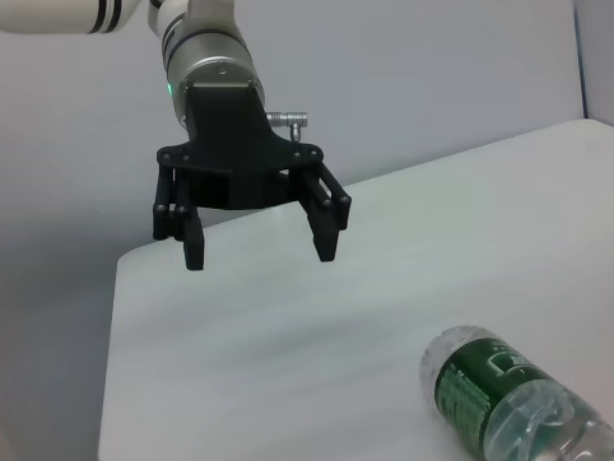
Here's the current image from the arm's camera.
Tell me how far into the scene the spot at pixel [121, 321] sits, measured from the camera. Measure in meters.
0.737 meters
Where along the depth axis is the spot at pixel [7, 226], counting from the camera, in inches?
34.9 inches
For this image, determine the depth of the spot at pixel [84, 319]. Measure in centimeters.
94.2 centimeters
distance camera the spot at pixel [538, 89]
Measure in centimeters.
94.6 centimeters
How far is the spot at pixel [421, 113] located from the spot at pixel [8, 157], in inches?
18.8 inches
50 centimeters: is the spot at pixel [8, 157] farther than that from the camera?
yes
